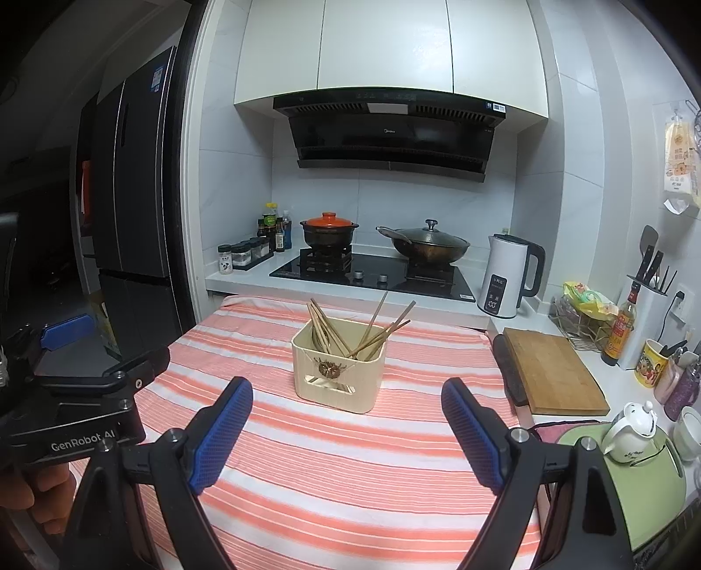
pixel <551, 269> camera depth ... 71.9cm
camera-to-pixel <454, 456> distance ... 37.5cm
Euclidean pixel <373, 93>–pixel <385, 517> ... 115.0cm
deeper object, pixel <556, 159> vs pixel <385, 517> ... pixel <556, 159>
3D distance between pixel <325, 398> and pixel <454, 456> ... 26.1cm
closer to viewer pixel <325, 398> vs pixel <320, 255> ... pixel <325, 398>
pixel <373, 93> distance to camera ... 75.0cm
